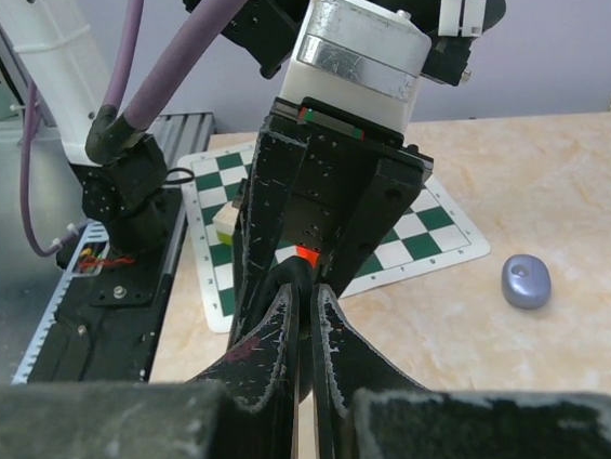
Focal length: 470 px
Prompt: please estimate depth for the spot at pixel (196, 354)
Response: Roughly 47 centimetres

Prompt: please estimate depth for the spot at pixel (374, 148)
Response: Roughly 20 centimetres

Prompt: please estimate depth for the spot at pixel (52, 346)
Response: Roughly 48 centimetres

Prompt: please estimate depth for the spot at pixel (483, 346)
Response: Roughly 45 centimetres

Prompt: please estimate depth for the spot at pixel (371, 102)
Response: Roughly 20 centimetres

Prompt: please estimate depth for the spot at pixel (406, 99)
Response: Roughly 16 centimetres

